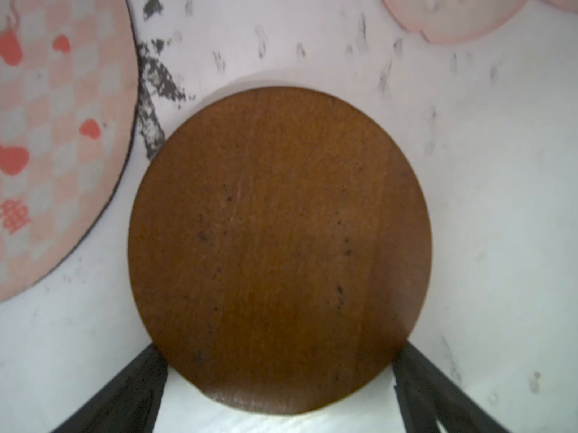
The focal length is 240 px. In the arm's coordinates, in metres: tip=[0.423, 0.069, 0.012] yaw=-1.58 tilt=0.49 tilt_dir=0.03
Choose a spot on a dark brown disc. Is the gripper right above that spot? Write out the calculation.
Dark brown disc: pixel (279, 244)
Going straight down, the gripper lands at: (277, 351)
Offset right in the picture ≈ 0.001 m
Offset up in the picture ≈ 0.040 m
Picture right, in the arm's axes = (cos(yaw), sin(yaw)) = (cos(-1.58), sin(-1.58)) = (-0.009, -1.000)
Picture up, in the arm's axes = (-sin(yaw), cos(yaw)) = (1.000, -0.009)
Move = offset right * picture right + offset up * picture up = 0.001 * (-0.009, -1.000) + 0.040 * (1.000, -0.009) = (0.040, -0.001) m
Target = tip + move = (0.423, 0.069) + (0.040, -0.001) = (0.463, 0.068) m
Distance to move = sqrt(0.040^2 + (-0.001)^2) = 0.040 m
Lined up (within 0.02 m)? 0.040 >= 0.02, so no
